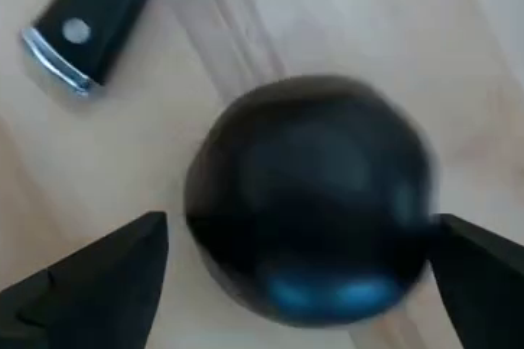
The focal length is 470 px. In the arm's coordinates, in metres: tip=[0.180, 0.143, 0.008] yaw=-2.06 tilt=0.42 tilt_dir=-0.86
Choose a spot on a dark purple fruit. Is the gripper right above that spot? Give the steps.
Dark purple fruit: pixel (309, 196)
Where the gripper would land: (302, 230)
Offset right in the image: about -0.005 m
Offset up in the image: about 0.010 m
Image right, in the arm's axes = (cos(yaw), sin(yaw)) = (cos(-2.06), sin(-2.06)) = (-0.470, -0.883)
Image up, in the arm's axes = (-sin(yaw), cos(yaw)) = (0.883, -0.470)
Move = offset right * image right + offset up * image up = -0.005 * (-0.470, -0.883) + 0.010 * (0.883, -0.470) = (0.011, 0.000) m
Target = tip + move = (0.180, 0.143) + (0.011, 0.000) = (0.191, 0.143) m
Distance to move = sqrt(0.011^2 + 0.000^2) = 0.011 m
Lined up (within 0.02 m)? 0.011 < 0.02, so yes
